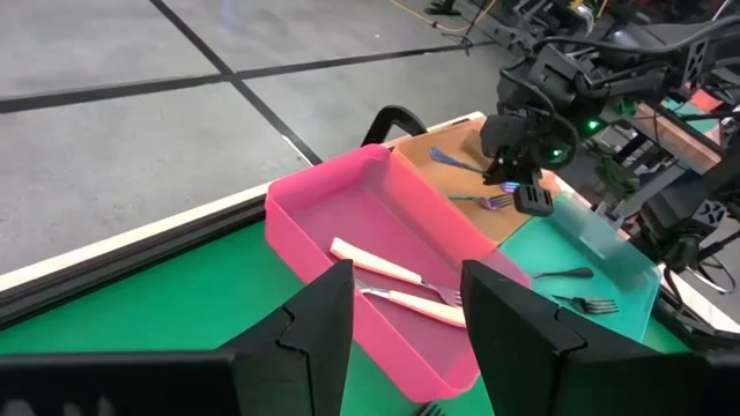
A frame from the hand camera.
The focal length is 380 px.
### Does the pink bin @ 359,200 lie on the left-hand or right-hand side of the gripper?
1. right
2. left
2. left

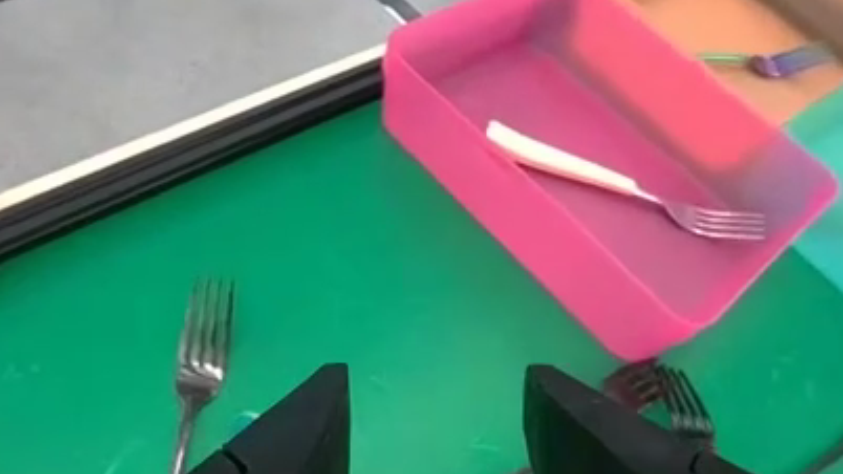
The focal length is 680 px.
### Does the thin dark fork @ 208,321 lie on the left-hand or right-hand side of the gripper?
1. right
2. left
2. left

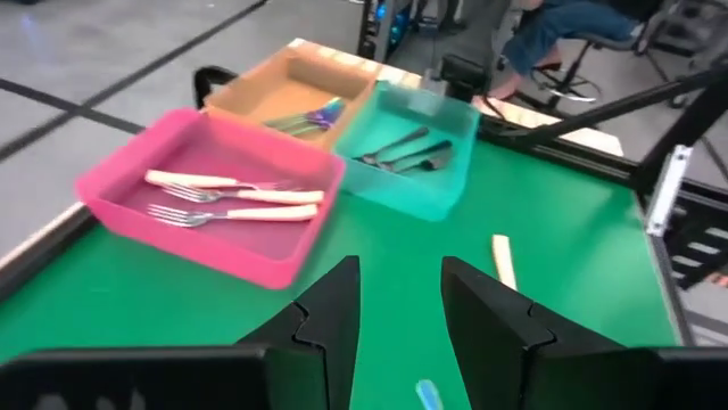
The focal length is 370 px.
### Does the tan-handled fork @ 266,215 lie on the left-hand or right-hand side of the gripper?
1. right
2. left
2. left

